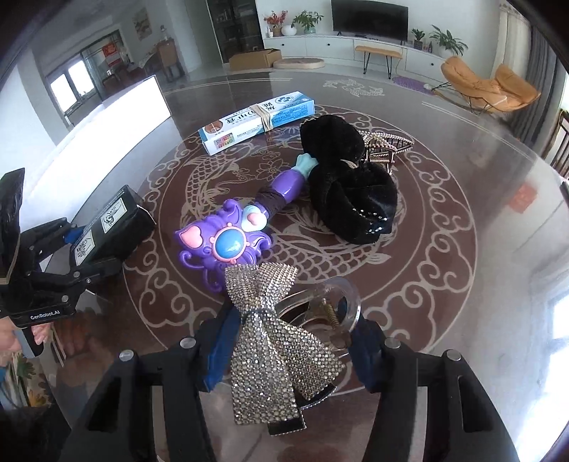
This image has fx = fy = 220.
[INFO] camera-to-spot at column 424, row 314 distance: 11.8 centimetres
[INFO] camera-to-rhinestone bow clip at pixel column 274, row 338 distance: 8.8 centimetres
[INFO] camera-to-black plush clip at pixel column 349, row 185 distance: 13.5 centimetres
